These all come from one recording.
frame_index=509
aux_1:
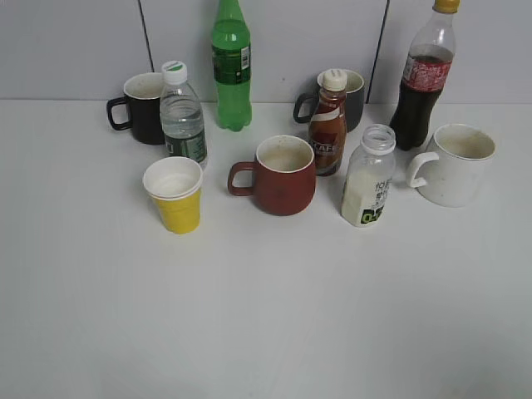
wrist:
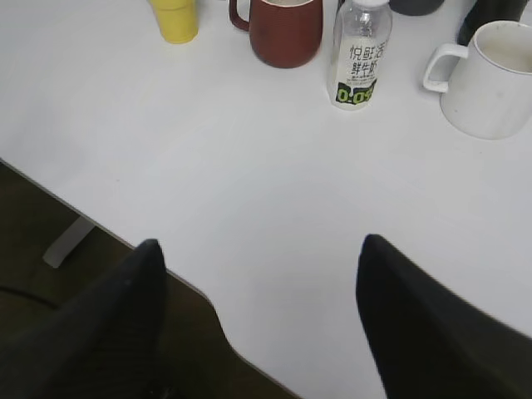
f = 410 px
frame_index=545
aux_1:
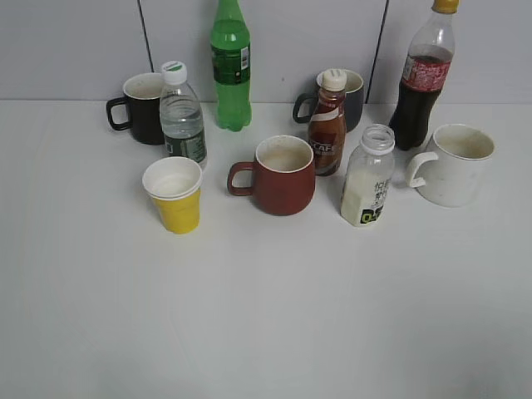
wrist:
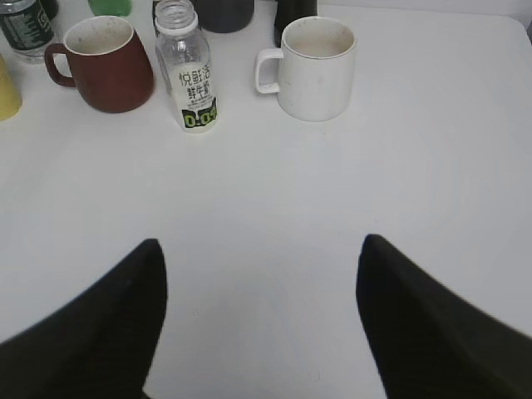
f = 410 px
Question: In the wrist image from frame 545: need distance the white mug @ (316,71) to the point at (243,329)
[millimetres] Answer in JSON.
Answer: {"answer_mm": 266}

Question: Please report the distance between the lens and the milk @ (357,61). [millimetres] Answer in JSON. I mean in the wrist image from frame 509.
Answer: {"answer_mm": 401}

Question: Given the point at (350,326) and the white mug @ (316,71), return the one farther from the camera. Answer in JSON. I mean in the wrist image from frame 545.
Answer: {"answer": "white mug @ (316,71)"}

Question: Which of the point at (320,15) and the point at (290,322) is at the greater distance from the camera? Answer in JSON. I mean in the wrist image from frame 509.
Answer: {"answer": "point at (320,15)"}

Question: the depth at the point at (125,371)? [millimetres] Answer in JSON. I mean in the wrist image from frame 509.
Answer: {"answer_mm": 90}

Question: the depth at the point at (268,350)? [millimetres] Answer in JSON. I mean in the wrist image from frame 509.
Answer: {"answer_mm": 320}

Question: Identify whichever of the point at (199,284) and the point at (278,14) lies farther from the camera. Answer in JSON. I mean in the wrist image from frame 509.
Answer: {"answer": "point at (278,14)"}

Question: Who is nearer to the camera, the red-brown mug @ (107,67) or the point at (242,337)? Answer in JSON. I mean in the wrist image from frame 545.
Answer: {"answer": "point at (242,337)"}

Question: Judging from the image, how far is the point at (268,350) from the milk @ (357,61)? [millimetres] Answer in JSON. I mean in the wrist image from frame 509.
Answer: {"answer_mm": 277}

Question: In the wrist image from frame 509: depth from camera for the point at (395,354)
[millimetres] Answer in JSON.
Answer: {"answer_mm": 94}

